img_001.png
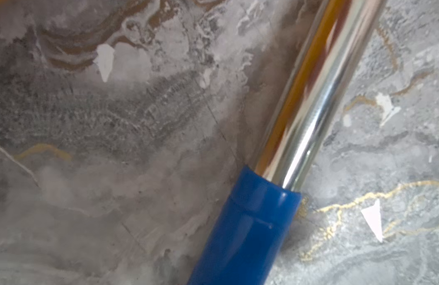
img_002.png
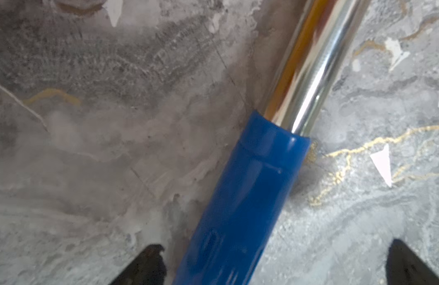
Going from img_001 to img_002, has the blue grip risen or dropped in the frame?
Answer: risen
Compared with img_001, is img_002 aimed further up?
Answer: no
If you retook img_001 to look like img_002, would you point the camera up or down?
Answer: down
